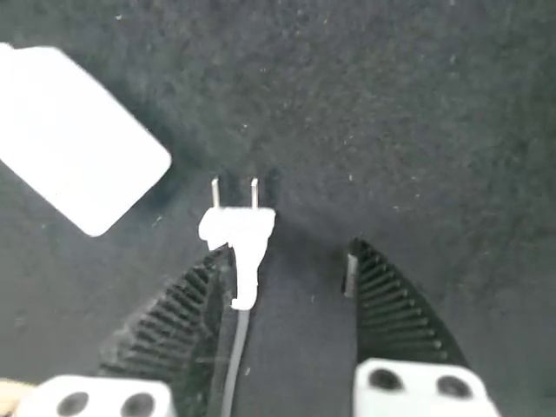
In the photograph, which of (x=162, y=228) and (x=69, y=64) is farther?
(x=162, y=228)

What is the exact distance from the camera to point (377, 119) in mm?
124

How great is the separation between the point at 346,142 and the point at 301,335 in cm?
8.6

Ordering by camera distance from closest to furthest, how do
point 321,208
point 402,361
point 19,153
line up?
point 402,361 → point 19,153 → point 321,208

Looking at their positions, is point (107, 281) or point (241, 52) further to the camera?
point (107, 281)

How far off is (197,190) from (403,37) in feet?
0.263

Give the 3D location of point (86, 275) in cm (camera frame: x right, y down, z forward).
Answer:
(-7.3, 2.9, 15.4)

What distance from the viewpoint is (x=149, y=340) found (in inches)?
3.56

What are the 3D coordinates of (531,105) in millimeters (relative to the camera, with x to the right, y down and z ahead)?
(79, -30, 121)

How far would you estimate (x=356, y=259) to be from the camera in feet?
0.396

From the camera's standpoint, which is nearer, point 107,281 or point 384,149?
point 384,149

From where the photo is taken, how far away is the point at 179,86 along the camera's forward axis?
12.1cm

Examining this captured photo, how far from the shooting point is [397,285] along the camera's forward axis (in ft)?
0.356

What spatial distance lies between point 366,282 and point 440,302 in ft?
0.210

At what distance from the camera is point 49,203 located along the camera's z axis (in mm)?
141

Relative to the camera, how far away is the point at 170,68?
0.389 ft

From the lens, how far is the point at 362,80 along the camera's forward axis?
0.388 feet

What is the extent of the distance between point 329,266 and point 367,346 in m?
0.062

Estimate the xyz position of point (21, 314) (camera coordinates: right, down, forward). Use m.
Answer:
(-0.105, 0.046, 0.164)

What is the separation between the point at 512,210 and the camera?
0.138 metres

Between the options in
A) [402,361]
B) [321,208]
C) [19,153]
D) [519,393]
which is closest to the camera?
[402,361]

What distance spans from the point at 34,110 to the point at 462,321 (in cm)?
16.9

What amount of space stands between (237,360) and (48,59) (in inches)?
5.28
